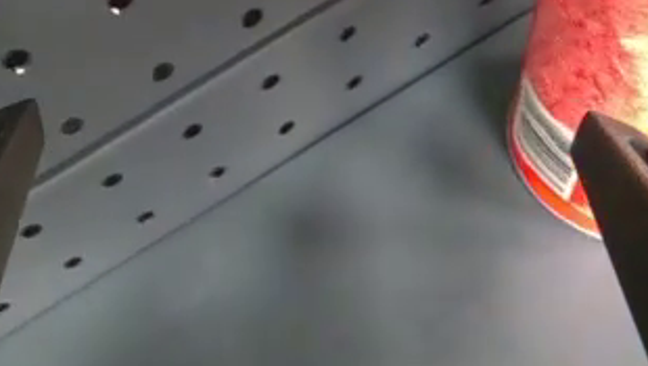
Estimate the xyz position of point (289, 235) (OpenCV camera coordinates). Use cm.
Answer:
(-1.1, 1.6, 20.7)

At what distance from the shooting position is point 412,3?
7.54 inches

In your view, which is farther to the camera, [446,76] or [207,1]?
[446,76]

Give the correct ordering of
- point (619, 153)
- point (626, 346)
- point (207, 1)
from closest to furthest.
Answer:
point (619, 153) → point (207, 1) → point (626, 346)

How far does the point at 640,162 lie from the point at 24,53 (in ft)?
0.374

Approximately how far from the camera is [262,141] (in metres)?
0.200

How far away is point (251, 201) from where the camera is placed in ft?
0.695

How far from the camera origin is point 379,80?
0.212 meters

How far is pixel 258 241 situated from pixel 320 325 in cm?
3.2

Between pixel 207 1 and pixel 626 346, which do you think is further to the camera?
pixel 626 346

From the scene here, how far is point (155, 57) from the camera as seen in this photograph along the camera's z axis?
0.153 metres

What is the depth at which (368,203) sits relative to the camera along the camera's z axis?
20.9 cm

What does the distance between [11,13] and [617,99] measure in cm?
12.8

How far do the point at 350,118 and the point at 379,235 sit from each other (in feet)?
0.128

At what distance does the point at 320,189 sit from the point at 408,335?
5.1 cm

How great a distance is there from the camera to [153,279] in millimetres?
204

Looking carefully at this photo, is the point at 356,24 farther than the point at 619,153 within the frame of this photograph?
Yes

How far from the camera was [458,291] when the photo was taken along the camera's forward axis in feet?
0.646

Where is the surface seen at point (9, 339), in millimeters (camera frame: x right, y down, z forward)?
(-95, 47, 198)

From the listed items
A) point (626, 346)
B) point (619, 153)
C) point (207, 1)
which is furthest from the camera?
point (626, 346)

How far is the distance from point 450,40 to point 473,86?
0.056 ft

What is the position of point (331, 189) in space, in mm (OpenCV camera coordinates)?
(2, 2, 212)

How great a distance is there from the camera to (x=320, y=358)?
19.2 centimetres
